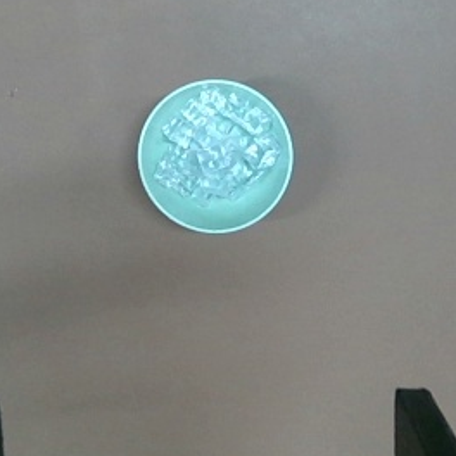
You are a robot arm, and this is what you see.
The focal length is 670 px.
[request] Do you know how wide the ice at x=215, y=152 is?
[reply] Approximately 10.6 centimetres.
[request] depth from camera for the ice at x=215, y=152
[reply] About 60.1 centimetres.
